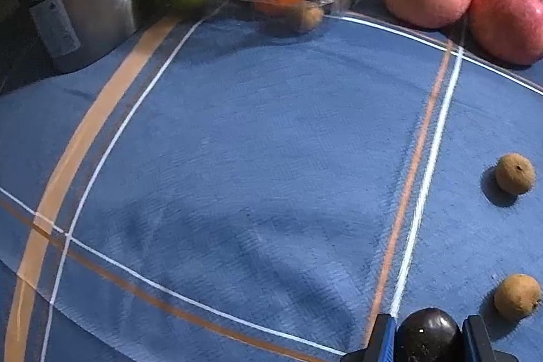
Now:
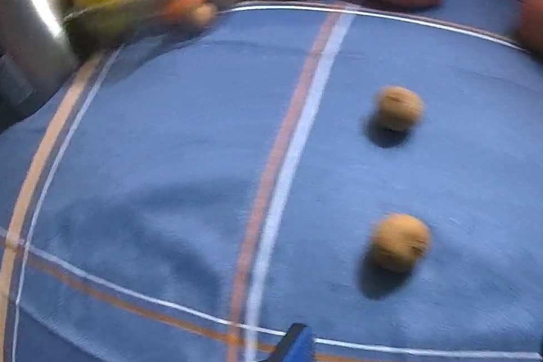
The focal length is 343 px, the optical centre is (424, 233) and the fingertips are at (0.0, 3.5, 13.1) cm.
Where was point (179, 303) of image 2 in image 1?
[302, 336]
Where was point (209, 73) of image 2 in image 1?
[322, 87]
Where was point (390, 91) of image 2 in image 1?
[514, 160]
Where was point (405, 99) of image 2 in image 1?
[526, 169]
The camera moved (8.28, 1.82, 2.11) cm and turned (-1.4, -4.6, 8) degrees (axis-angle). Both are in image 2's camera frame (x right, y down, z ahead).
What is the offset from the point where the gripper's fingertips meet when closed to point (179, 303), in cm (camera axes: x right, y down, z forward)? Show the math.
In image 1: (302, 336)
Lens distortion: too large to triangulate
Depth ≈ 13.7 cm
Right of the camera ≈ -12.3 cm
Down from the camera ≈ 3.5 cm
Offset = (right, down, depth) − fingertips = (-12.3, 3.5, 13.7) − (0.0, 3.5, 13.1) = (-12.3, 0.0, 0.6) cm
Between the fingers? no
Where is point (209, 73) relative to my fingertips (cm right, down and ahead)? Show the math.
In image 1: (322, 87)
Lens distortion: too large to triangulate
Depth ≈ 18.1 cm
Right of the camera ≈ -14.6 cm
Down from the camera ≈ -10.9 cm
Offset = (right, down, depth) − fingertips = (-14.6, -10.9, 18.1) − (0.0, 3.5, 13.1) = (-14.6, -14.4, 5.0) cm
Between the fingers? no
